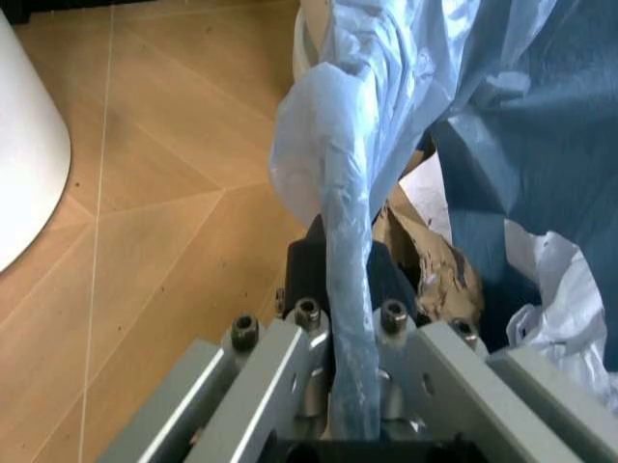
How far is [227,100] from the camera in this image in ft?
2.000

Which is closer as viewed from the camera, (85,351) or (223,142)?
(85,351)

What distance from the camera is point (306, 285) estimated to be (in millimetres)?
109

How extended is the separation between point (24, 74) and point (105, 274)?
0.234 meters

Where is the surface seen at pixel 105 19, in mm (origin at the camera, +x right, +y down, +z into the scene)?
(-442, -350, 680)

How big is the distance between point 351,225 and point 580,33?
143 millimetres

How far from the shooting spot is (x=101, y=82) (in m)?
0.609

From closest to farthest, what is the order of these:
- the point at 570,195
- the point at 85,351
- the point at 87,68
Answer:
the point at 570,195
the point at 85,351
the point at 87,68

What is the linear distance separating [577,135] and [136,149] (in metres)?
0.595

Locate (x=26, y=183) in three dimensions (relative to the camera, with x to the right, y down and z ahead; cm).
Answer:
(-39.7, -5.2, 43.9)

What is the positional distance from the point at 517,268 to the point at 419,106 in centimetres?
12.2

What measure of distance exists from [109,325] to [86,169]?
22.7 cm

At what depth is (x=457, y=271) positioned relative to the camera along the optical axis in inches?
8.20

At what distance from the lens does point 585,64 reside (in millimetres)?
150

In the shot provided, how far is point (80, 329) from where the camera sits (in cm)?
42.8

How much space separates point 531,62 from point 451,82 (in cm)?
5.4

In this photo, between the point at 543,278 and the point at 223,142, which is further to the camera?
the point at 223,142

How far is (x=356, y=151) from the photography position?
0.322ft

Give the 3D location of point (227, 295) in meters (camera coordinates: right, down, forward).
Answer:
(-0.118, 0.069, 0.461)

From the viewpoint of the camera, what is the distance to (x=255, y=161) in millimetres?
557

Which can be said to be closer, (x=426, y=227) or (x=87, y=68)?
(x=426, y=227)

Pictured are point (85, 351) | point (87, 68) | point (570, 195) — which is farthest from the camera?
point (87, 68)

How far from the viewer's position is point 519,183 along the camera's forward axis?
7.54 inches
